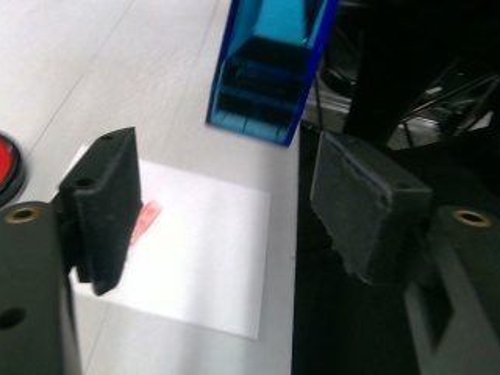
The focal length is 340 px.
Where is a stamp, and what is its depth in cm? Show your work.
Location: (269, 71)
Edges: (221, 51), (315, 74)
Size in pixels = √((315 − 221)² + (74 − 51)²) = 97 px
Physical size ≈ 3.1 cm
Distance from the camera = focal length × physical size ÷ size in pixels = 340 × 3.1 ÷ 97 = 10.9 cm
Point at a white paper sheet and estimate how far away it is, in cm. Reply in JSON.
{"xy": [202, 250], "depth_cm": 22.2}
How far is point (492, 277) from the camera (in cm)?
5.9
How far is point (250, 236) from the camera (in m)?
0.234
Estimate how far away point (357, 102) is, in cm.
43.6
